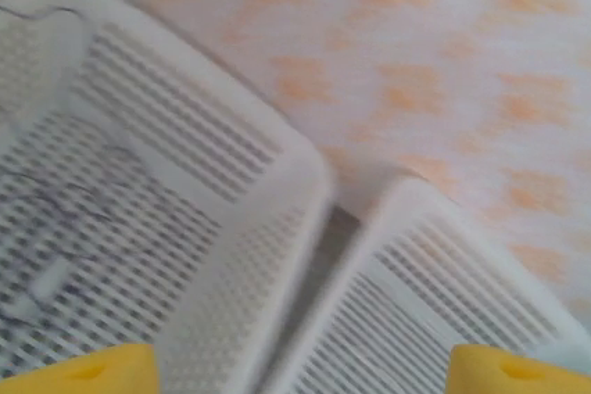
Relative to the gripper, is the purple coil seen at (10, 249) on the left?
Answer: Yes
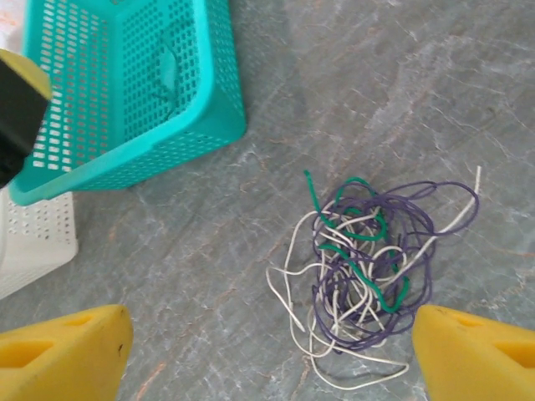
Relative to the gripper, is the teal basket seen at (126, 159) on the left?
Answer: Yes
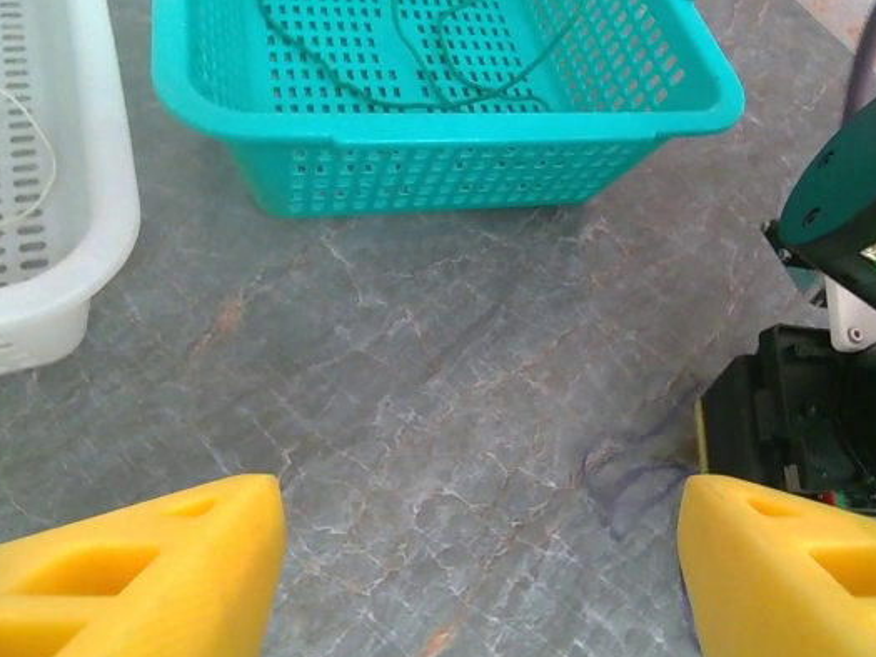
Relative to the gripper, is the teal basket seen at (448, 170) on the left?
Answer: Yes
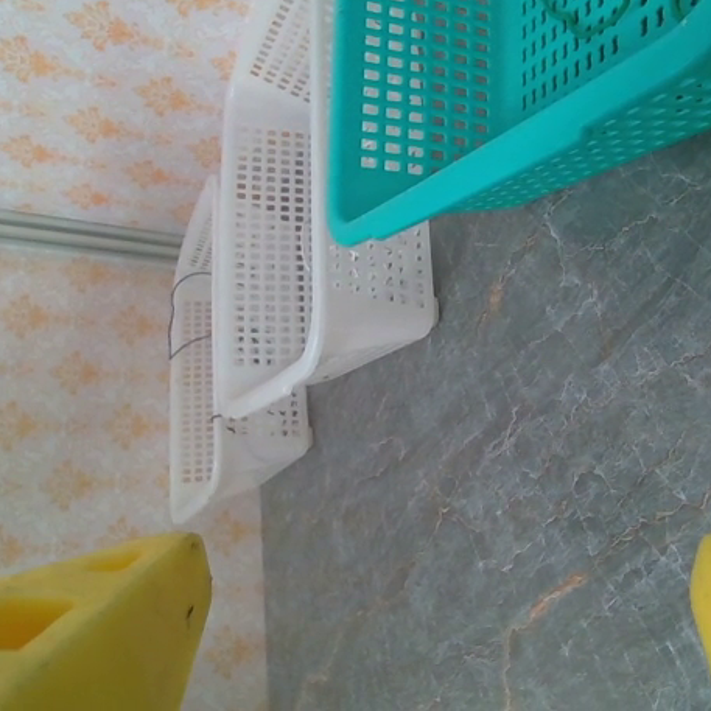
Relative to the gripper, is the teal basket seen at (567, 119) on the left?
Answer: No
